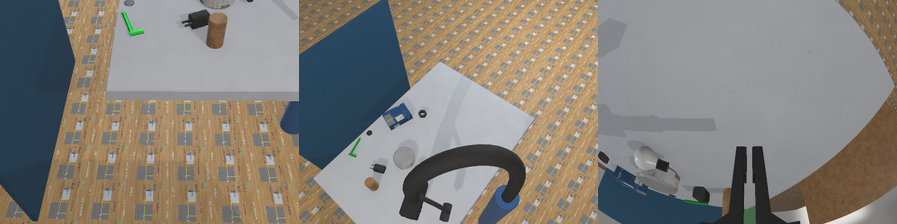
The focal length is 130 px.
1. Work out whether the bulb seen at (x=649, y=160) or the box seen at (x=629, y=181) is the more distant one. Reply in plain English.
For the bulb seen at (x=649, y=160) versus the box seen at (x=629, y=181), the deeper object is the box.
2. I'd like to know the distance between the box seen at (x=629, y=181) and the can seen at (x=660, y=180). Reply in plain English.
A string stretched from the box seen at (x=629, y=181) to the can seen at (x=660, y=180) would measure 0.205 m.
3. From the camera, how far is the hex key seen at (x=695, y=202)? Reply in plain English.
In camera coordinates, the hex key seen at (x=695, y=202) has a depth of 0.330 m.
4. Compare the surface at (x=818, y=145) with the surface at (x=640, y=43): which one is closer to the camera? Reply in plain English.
Between the surface at (x=818, y=145) and the surface at (x=640, y=43), the one more in the foreground is the surface at (x=640, y=43).
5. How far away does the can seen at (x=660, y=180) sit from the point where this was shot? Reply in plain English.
In camera coordinates, the can seen at (x=660, y=180) has a depth of 0.158 m.
